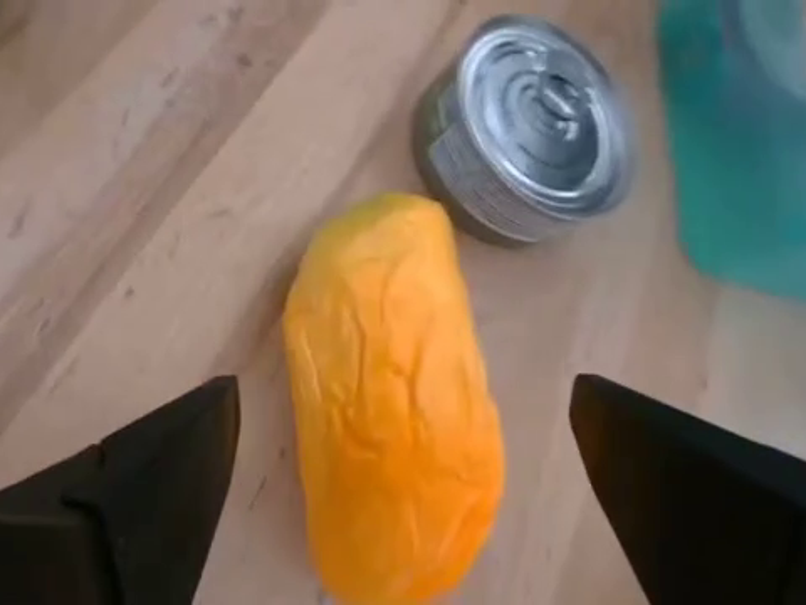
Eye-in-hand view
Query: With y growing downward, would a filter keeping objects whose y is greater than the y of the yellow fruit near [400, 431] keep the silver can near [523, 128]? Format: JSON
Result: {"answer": "no"}
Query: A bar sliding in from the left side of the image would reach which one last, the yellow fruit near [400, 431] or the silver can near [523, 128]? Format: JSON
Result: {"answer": "the silver can"}
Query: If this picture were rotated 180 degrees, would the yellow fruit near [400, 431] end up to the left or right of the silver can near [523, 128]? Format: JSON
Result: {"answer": "right"}
